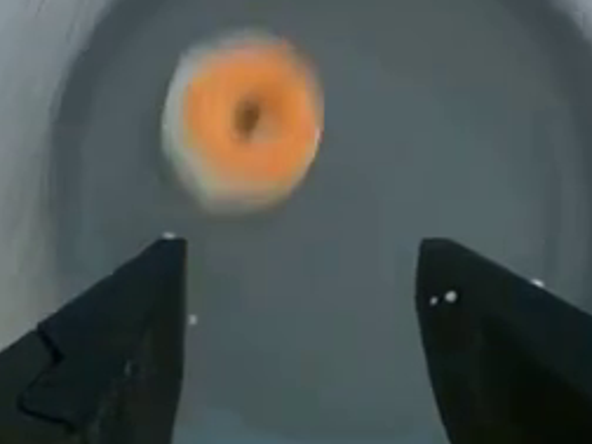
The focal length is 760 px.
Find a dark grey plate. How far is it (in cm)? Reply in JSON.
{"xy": [475, 153], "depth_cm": 27.5}
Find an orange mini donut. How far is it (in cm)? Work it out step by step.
Pixel: (240, 123)
Opposite edges: (241, 34), (241, 210)
Size in the image = 210 − 34 = 176 px
Real size ≈ 5.8 cm
Distance = focal length × real size ÷ size in the image = 760 × 5.8 ÷ 176 = 25.0 cm
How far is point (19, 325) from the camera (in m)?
0.24
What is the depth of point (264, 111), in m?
0.24
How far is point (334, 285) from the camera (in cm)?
25.8
